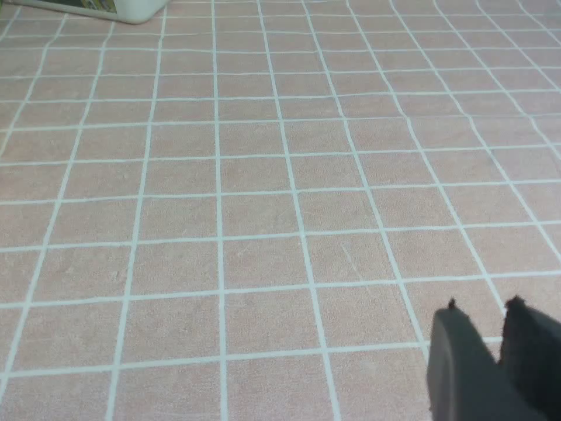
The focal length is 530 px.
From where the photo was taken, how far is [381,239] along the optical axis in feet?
1.02

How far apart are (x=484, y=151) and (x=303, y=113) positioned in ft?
0.45

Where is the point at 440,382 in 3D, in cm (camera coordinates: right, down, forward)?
(2.7, 2.9, 9.0)

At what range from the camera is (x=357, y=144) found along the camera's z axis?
0.38 meters

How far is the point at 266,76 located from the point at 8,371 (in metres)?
0.31

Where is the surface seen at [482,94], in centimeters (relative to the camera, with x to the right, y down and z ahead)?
(16.8, -9.6, 44.6)

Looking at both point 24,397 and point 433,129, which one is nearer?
point 24,397

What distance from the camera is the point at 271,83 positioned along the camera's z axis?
44.6cm

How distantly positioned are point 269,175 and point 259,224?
4.9cm

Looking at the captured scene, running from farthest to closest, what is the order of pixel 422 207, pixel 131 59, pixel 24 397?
pixel 131 59 → pixel 422 207 → pixel 24 397

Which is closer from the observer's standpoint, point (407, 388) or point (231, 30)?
point (407, 388)

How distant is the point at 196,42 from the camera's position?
19.63 inches

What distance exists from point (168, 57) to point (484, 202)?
0.975 feet

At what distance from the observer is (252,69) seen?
1.520ft

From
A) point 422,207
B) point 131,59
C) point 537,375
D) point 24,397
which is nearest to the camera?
point 537,375

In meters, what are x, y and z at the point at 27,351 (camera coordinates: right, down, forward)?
(-0.118, 0.066, 0.247)

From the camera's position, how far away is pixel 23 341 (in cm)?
25.1

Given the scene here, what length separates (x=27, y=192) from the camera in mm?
331

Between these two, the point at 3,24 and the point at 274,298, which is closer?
the point at 274,298

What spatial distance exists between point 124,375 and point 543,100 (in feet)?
1.27

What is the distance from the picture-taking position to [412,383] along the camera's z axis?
0.24 metres

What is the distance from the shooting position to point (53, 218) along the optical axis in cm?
31.4

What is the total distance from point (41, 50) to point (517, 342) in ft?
1.59
